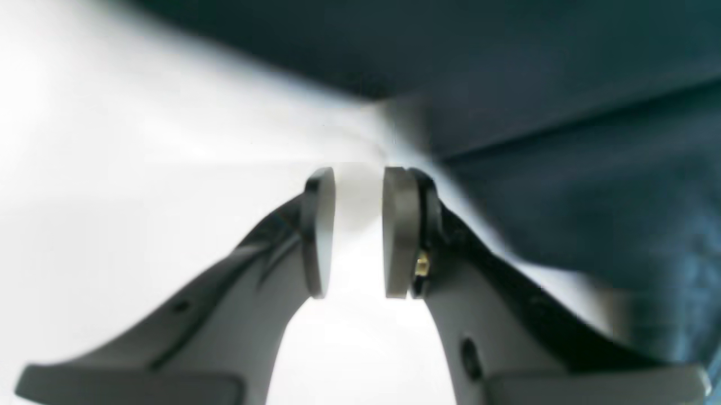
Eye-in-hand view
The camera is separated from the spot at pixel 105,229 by 0.129 metres.
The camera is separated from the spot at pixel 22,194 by 0.119 metres.
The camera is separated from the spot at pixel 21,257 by 0.125 metres.
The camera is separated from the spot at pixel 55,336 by 0.138 metres.
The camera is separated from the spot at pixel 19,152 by 0.113 metres.
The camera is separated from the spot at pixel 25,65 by 0.105 metres.
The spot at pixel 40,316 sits 0.134 metres from the camera.
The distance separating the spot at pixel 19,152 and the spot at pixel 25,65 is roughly 0.032 metres.
